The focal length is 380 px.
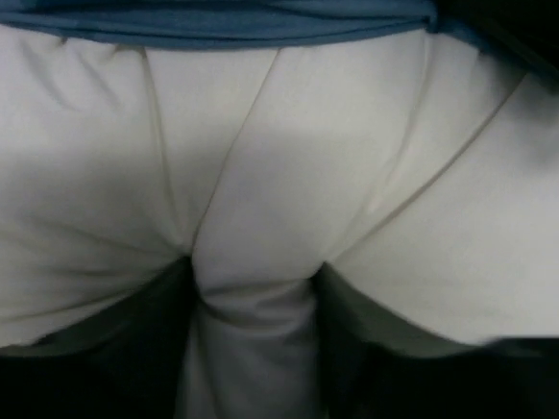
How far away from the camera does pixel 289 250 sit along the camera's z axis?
113mm

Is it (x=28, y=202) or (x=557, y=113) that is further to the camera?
(x=557, y=113)

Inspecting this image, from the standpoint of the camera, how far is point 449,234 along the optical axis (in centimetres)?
13.2

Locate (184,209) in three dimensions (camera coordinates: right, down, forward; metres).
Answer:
(-0.028, 0.000, 0.112)

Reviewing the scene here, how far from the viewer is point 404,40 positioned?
126 millimetres

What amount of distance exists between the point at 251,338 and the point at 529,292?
0.334 ft

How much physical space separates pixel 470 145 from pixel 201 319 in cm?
10.8

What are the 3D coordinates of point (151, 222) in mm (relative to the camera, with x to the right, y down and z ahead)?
(-37, 4, 110)

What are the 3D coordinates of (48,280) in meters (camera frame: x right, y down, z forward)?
(-0.066, 0.020, 0.105)

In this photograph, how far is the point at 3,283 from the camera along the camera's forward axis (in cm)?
10.3

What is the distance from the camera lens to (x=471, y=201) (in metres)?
0.134

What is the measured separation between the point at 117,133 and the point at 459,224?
0.375 ft

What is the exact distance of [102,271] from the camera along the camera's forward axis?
108mm

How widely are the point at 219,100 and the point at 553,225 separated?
12.5 centimetres

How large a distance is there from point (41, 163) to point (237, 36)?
0.066 meters

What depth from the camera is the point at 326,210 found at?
11.6 centimetres

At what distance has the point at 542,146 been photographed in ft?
0.460

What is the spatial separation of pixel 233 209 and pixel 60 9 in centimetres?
7.4

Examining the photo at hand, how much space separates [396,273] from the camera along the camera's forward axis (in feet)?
0.422
